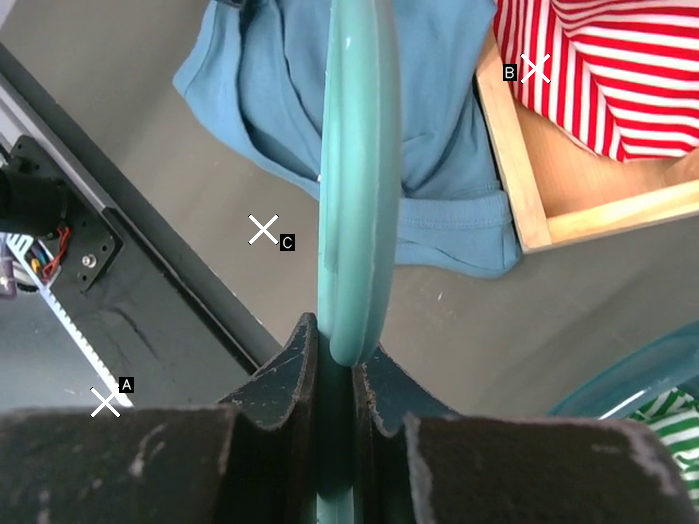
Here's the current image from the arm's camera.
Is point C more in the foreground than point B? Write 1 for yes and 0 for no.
0
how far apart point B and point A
47.8 cm.
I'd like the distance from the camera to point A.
42.9 cm.
